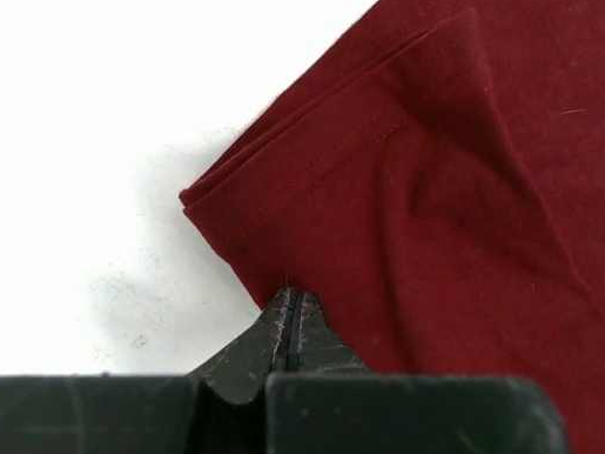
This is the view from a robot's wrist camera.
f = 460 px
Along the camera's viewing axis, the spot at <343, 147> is 0.152 meters out.
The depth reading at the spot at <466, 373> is 0.161 meters.
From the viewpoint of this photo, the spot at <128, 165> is 0.159 meters away.
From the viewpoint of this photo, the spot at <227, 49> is 0.157 meters away.
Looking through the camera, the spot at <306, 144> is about 0.149 meters away.
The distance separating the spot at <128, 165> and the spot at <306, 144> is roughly 0.061 meters.
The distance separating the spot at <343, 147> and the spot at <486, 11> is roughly 0.068 meters.
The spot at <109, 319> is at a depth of 0.164 meters.
